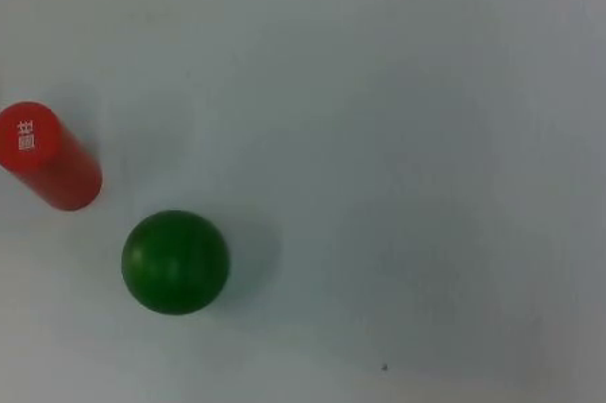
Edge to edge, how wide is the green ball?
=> Looks like 0.044 m.
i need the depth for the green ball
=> It's about 0.321 m away.
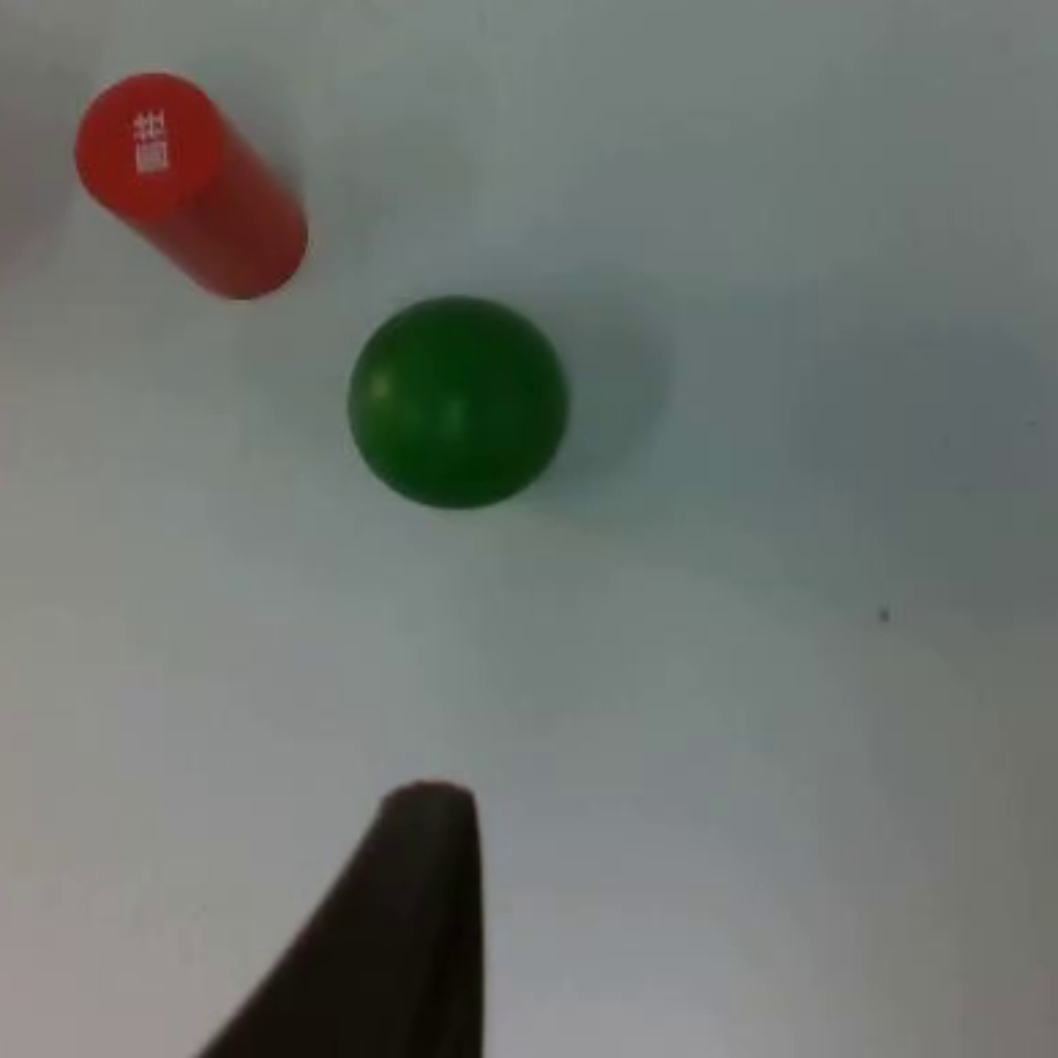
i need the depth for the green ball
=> It's about 0.319 m away.
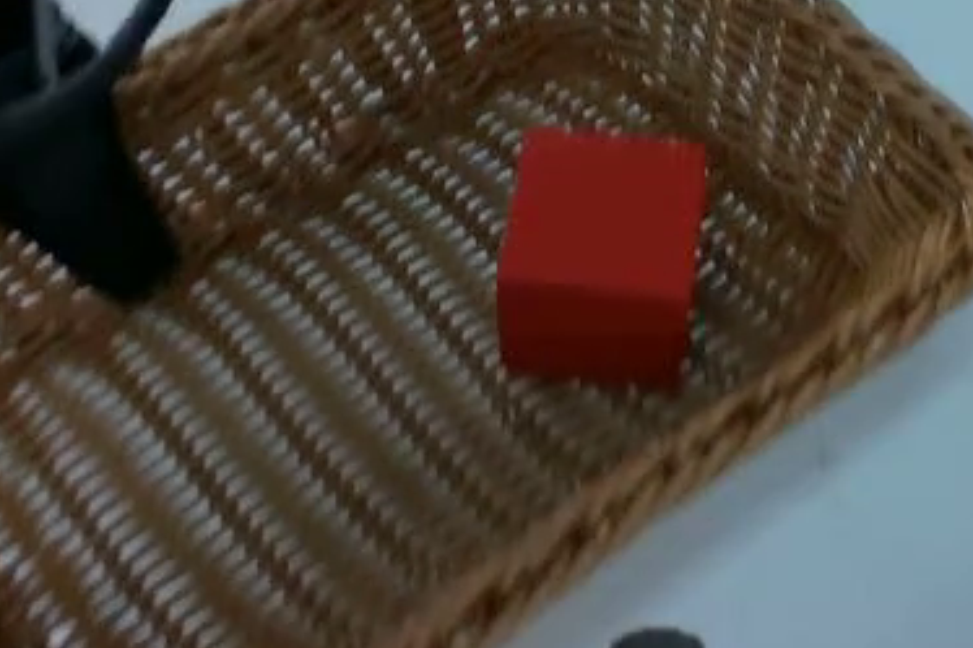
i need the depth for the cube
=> It's about 0.497 m away.
